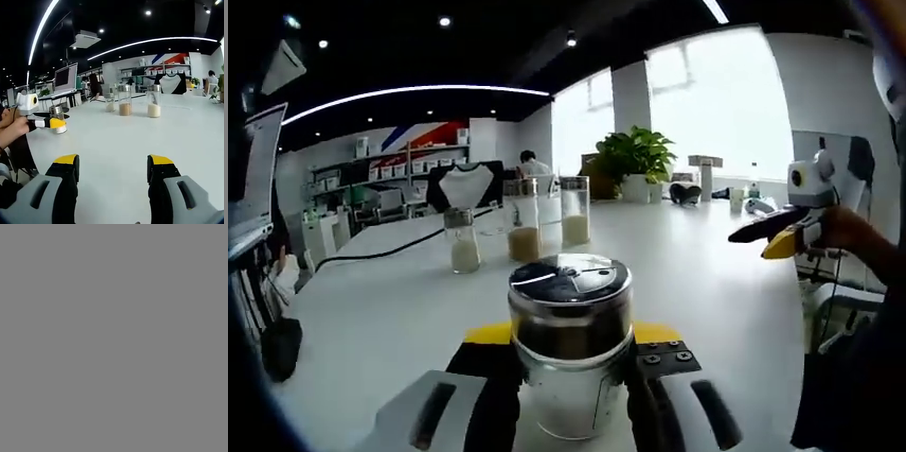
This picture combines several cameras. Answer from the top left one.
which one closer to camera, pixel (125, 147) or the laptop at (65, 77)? The nearer one is pixel (125, 147).
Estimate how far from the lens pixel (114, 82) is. Approximately 6.15 m.
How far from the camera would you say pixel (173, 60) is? Its depth is about 3.72 m.
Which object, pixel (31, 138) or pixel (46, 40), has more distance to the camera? Pixel (46, 40) is deeper.
